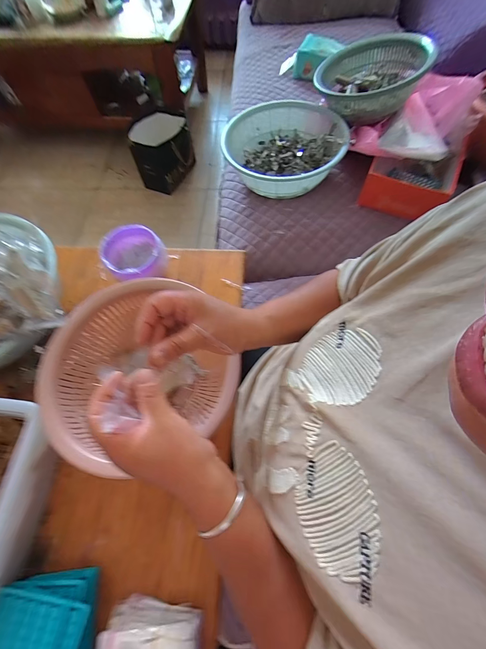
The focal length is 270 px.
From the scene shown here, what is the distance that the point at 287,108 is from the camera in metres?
0.766

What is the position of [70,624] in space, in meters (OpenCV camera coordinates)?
(-0.216, 0.375, 0.342)

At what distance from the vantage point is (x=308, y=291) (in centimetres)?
38.5

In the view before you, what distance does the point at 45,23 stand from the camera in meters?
1.148

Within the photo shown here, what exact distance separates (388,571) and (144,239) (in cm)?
57.6

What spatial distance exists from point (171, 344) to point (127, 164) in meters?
1.613

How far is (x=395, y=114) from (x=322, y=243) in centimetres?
36.1

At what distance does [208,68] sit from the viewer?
1.718 meters

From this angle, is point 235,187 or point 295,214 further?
point 235,187

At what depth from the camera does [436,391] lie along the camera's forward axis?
19.0 cm

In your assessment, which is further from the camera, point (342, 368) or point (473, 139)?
point (473, 139)

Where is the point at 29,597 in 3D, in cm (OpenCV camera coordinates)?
(-27.0, 34.5, 34.6)

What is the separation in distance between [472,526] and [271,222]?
713 mm

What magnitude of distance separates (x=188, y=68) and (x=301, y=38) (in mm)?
800

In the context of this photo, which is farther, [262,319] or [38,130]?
[38,130]

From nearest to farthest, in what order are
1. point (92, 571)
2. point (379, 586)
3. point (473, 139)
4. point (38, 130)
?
point (379, 586) → point (92, 571) → point (473, 139) → point (38, 130)

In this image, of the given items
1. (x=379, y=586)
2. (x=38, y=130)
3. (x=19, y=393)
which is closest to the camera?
(x=379, y=586)

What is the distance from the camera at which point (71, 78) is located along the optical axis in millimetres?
1237

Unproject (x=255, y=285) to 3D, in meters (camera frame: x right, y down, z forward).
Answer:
(0.033, -0.104, 0.726)

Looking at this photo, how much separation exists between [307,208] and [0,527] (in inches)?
33.73

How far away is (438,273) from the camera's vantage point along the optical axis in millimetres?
219

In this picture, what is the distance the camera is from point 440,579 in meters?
0.154

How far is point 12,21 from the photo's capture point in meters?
1.160
